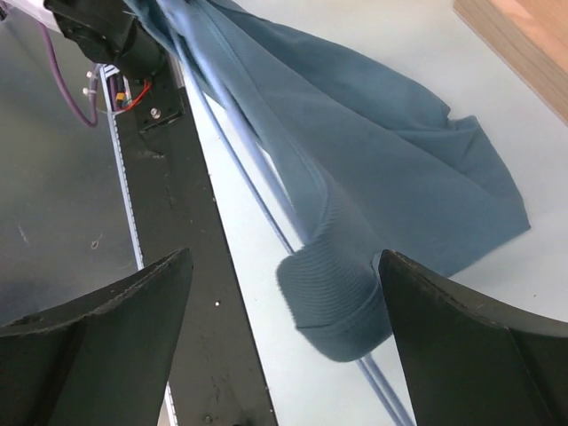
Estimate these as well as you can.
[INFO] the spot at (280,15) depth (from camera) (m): 0.47
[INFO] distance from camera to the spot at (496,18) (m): 0.35
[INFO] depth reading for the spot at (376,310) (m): 0.14
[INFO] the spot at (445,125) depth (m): 0.37
